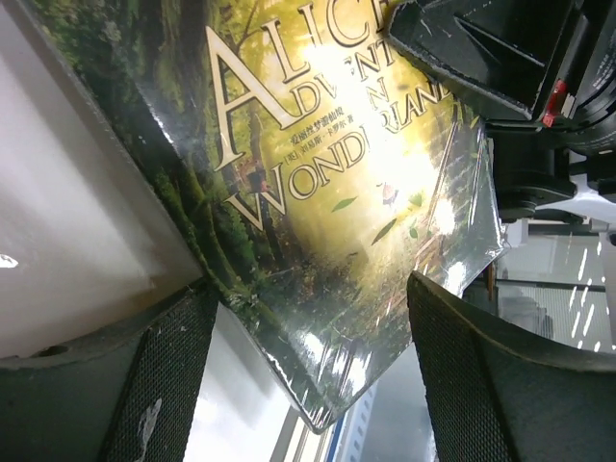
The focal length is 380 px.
### please estimate depth for the spot at (295, 168)
Tell me briefly.
Roughly 12.9 centimeters from the viewpoint.

### Need depth of the spot at (320, 441) from the camera. Tell me briefly.
Roughly 24.7 centimeters from the viewpoint.

### How much distance separates the camera from the spot at (115, 395)? Answer in a sentence.
That's 7.4 centimeters.

### ok so the spot at (447, 35) and the spot at (205, 196), which one is further away from the camera in this shot
Tell me briefly.
the spot at (447, 35)

### How far is it from the spot at (295, 168) over to the spot at (436, 417)? Tell me briefly.
roughly 8.9 centimeters

### Please compare the spot at (436, 417) and the spot at (417, 340) and say which is nearer to the camera. Answer in a sentence.
The nearer one is the spot at (436, 417).

